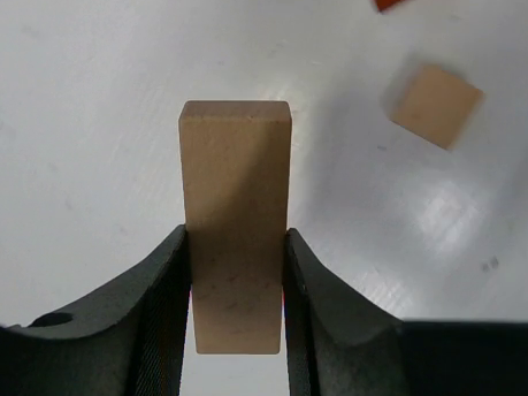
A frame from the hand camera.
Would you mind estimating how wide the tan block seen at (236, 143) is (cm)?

3.0 cm

